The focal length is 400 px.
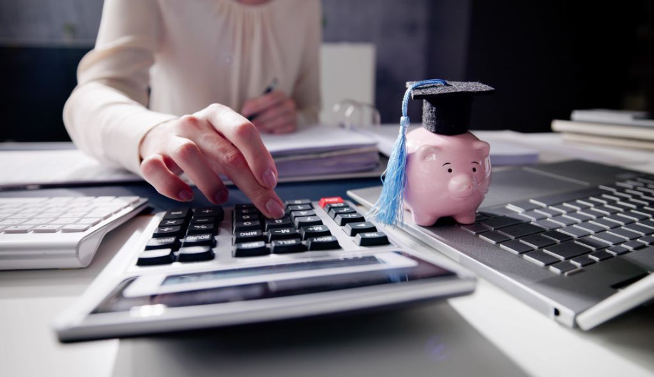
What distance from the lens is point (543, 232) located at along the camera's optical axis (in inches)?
12.6

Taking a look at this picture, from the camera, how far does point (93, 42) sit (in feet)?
7.07

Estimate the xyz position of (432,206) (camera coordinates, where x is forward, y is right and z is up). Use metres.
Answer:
(0.33, 0.09, -0.01)

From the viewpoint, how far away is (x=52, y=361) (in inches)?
8.1

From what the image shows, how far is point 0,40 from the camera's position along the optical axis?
6.53 feet

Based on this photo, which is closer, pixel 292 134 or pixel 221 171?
pixel 221 171

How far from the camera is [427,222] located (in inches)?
13.6

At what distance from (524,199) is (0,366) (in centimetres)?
43

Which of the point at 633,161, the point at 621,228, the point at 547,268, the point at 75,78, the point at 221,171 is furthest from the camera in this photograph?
the point at 75,78

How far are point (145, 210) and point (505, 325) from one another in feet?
1.22

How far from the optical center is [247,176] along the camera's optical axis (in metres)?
0.37

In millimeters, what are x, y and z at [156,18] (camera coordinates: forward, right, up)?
(866, -368, 367)

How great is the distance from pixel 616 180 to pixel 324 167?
1.21ft

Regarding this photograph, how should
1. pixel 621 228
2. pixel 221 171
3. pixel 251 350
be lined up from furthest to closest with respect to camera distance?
1. pixel 221 171
2. pixel 621 228
3. pixel 251 350

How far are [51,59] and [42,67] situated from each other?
6cm

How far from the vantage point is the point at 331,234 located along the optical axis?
11.4 inches

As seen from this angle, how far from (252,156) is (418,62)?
8.74 ft

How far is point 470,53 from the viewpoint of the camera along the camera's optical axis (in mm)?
2211

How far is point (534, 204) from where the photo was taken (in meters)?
0.40

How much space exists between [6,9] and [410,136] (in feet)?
8.63

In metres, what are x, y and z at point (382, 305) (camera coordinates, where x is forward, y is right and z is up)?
(0.21, 0.03, -0.06)

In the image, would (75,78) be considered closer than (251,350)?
No

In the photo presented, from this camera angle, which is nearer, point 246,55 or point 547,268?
point 547,268
